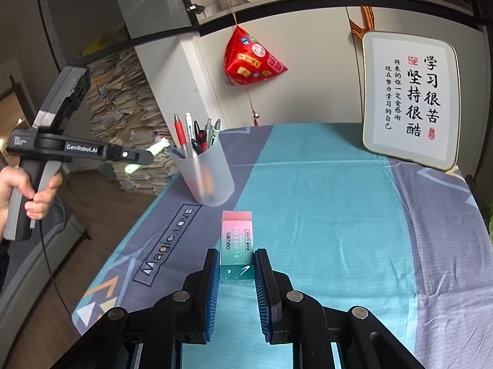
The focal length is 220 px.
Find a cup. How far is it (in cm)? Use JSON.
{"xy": [207, 175], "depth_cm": 31.6}
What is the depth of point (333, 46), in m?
0.476
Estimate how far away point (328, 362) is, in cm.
4.2
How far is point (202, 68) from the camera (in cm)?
68.8
